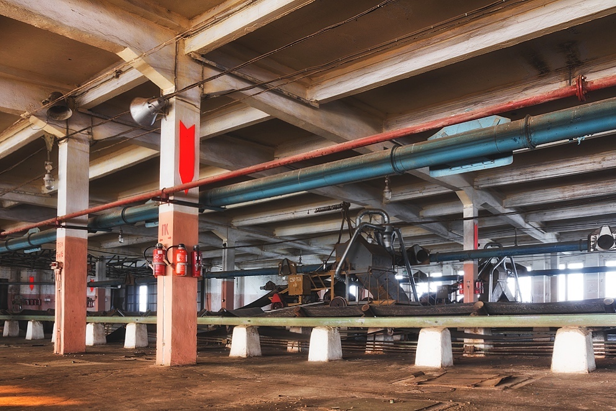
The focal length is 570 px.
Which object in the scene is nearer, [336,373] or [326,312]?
[336,373]

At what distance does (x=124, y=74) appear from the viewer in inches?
385

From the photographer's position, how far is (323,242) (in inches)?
1013

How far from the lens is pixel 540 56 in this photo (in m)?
9.44

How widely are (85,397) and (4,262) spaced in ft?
83.3

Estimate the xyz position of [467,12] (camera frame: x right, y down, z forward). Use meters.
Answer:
(2.32, -2.81, 8.23)

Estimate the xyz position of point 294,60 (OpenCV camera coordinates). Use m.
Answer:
(-0.23, -2.51, 9.75)

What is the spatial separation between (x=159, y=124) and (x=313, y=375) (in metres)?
6.96

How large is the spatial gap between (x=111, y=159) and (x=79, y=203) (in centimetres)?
354

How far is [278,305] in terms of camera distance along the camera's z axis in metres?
15.6

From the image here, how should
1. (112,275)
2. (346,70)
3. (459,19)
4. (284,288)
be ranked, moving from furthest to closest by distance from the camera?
(112,275) > (284,288) > (346,70) > (459,19)

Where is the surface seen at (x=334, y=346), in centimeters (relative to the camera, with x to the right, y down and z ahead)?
(42, 223, 895)

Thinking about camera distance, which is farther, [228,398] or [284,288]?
[284,288]

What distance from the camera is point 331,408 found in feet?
15.4

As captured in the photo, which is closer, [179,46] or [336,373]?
[336,373]

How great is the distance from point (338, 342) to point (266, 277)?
98.3 ft

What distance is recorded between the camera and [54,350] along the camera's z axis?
11102mm

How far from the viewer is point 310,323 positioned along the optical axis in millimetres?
8898

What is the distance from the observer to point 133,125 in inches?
470

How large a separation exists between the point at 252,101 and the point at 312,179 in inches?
66.7

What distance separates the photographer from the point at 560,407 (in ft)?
15.0

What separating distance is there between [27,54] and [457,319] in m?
8.34

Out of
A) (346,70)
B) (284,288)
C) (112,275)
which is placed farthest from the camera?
(112,275)
